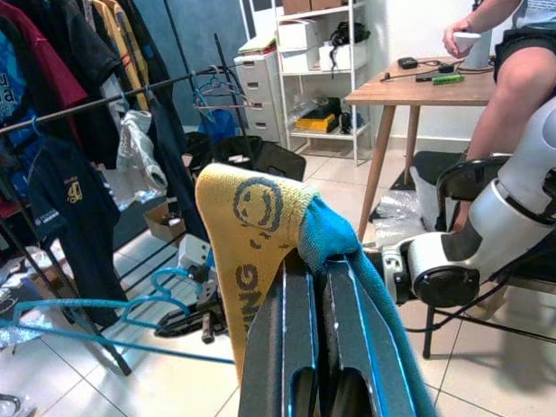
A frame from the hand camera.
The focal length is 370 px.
**What is the depth value of the wooden table at column 415, row 84?**
132.4 cm

**If you stretched a string from the surface at column 401, row 97 straight to the wooden table at column 415, row 84, how long would it be?**
15.3 cm

**Estimate the camera's range to the surface at column 401, row 97.**
122.6 cm

**need distance the surface at column 235, row 275 to the surface at column 481, row 274**
34.0 cm

**does the camera sit more than 200 cm from the surface at column 1, row 54**
no

